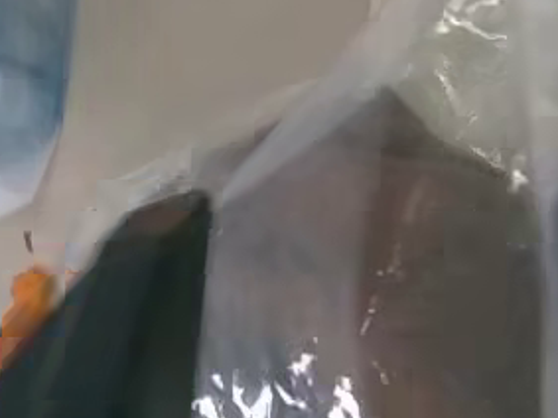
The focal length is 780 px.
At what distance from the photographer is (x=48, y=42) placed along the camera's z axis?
0.38m

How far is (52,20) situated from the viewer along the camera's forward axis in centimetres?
38.2

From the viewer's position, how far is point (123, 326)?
0.232 feet

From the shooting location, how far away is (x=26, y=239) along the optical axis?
0.36 metres

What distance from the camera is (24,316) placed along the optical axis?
322 millimetres

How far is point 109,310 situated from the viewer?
0.07 m
